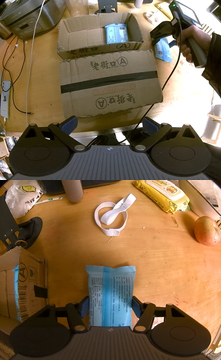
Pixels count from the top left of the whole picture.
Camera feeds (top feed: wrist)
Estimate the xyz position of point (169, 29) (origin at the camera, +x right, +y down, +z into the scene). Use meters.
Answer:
(0.160, -0.167, 0.202)

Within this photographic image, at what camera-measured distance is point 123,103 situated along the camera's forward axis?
20.9 cm

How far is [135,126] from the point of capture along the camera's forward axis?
11.18 inches

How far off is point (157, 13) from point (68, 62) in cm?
44.3

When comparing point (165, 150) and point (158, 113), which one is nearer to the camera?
point (165, 150)

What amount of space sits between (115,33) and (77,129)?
1.067 ft

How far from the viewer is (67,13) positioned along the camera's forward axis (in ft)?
1.078

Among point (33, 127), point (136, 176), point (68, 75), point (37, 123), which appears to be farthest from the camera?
point (37, 123)

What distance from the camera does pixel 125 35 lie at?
0.983 feet

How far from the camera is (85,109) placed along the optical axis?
0.663 ft

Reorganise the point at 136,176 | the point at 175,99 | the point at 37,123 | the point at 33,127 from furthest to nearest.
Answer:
the point at 175,99 → the point at 37,123 → the point at 33,127 → the point at 136,176

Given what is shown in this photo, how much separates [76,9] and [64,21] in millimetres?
66

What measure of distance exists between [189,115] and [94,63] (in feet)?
1.264

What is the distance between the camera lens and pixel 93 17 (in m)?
0.260

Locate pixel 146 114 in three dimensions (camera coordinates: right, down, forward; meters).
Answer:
(0.112, 0.066, 0.292)

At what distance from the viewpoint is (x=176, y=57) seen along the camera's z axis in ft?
1.074

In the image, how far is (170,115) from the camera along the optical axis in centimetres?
29.9

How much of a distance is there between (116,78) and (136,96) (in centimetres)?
5.7

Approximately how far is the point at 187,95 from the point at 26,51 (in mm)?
675

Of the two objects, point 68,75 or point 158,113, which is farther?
point 158,113

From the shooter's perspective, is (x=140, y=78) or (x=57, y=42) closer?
(x=140, y=78)

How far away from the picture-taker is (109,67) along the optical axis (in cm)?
21.5

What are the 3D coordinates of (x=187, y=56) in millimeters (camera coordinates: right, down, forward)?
(202, -93, 194)
